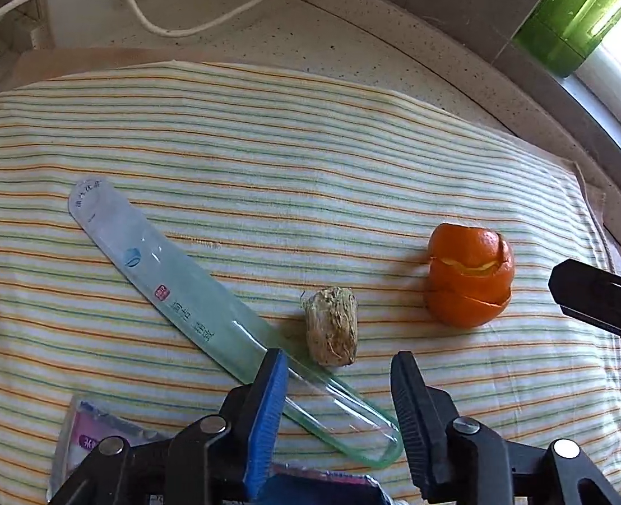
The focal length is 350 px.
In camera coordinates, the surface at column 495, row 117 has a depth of thirty-three centimetres.
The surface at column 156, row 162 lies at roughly eighteen centimetres from the camera.
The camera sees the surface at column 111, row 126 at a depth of nineteen centimetres.
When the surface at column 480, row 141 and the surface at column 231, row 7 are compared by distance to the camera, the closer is the surface at column 480, row 141.
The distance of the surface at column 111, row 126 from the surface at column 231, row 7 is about twenty-four centimetres.
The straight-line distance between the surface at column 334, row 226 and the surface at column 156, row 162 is eleven centimetres.
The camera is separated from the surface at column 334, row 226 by nineteen centimetres.
